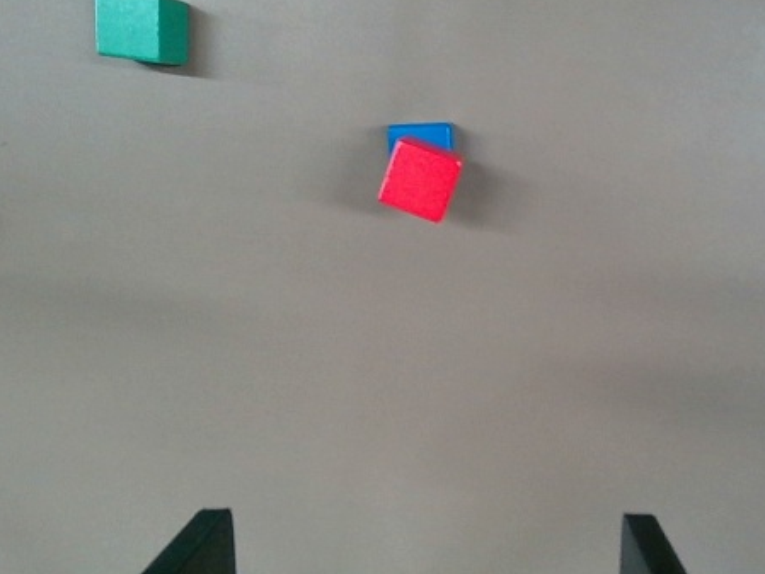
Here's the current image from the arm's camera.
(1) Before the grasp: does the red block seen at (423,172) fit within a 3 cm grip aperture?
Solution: no
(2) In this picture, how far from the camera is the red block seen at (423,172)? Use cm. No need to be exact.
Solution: 48 cm
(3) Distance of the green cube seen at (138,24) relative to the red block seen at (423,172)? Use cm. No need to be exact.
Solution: 25 cm
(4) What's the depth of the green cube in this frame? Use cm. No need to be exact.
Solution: 50 cm
